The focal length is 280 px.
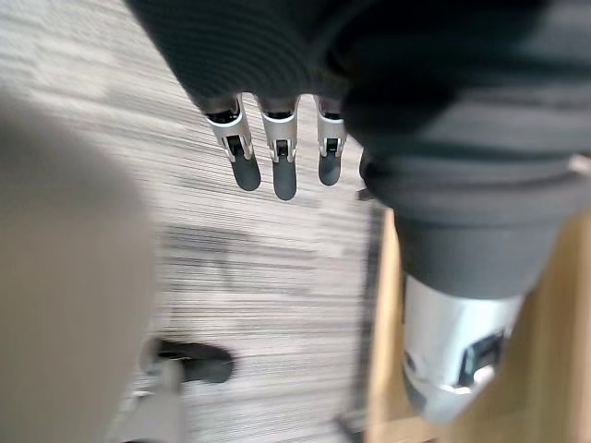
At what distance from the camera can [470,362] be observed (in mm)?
64

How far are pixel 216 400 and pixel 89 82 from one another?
0.607 m

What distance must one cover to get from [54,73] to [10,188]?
19.77 inches

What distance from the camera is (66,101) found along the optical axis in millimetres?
448

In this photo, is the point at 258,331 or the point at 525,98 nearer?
the point at 525,98

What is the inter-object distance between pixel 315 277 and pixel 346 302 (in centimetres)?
10.5

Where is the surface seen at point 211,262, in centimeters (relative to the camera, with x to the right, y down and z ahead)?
(-17.7, 6.6, 53.9)

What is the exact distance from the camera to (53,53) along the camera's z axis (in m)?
0.442

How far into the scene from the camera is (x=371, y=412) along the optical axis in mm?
580

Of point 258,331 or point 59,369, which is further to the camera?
point 258,331

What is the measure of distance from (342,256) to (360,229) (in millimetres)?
83

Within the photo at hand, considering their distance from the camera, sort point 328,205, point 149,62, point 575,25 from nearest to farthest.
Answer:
point 575,25
point 149,62
point 328,205

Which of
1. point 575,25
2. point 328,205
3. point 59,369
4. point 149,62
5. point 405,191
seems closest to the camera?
point 575,25

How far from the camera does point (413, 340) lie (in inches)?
2.80

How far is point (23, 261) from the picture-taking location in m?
0.103

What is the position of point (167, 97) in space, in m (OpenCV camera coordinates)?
(-0.246, -0.239, 0.509)

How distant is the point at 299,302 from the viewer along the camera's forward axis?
2.006ft

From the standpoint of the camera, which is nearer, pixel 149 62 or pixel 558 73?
pixel 558 73

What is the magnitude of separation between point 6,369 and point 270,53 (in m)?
0.139

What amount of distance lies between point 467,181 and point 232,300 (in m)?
0.553

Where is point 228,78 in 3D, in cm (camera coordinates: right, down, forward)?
(-2.0, -4.1, 7.6)

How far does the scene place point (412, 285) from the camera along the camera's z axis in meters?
0.067

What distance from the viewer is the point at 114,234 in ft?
0.409
